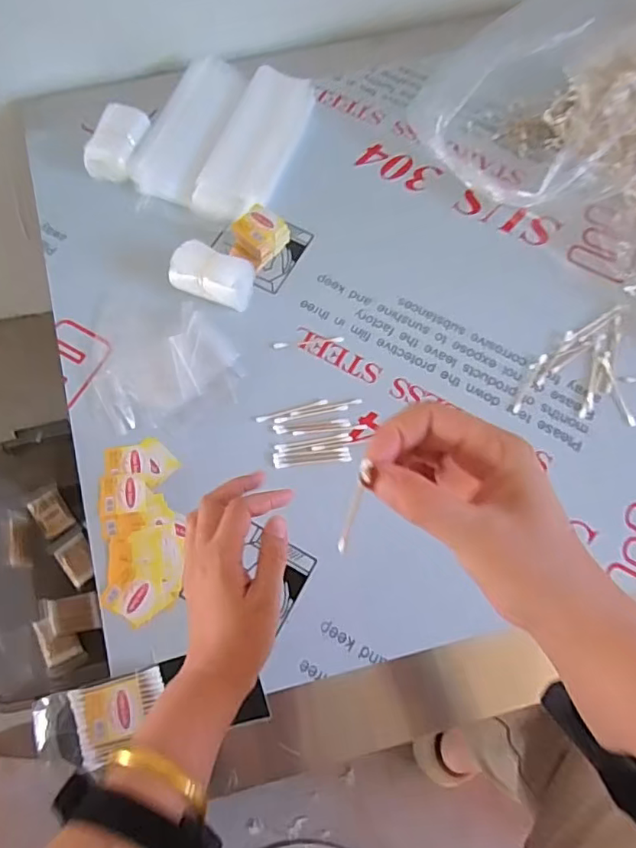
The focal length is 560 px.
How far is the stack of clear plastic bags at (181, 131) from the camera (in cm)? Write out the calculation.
Endpoints: (219, 59), (153, 197)
Physical size ≈ 18.0 cm
Size in the image = √((219 − 153)² + (197 − 59)²) = 153 px
Distance from the camera = focal length × physical size / size in the image = 560 × 18.0 / 153 = 65.9 cm
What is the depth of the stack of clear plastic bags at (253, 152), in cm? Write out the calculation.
Endpoints: (293, 77), (216, 220)
Physical size ≈ 18.7 cm
Size in the image = √((293 − 216)² + (220 − 77)²) = 162 px
Distance from the camera = focal length × physical size / size in the image = 560 × 18.7 / 162 = 64.6 cm
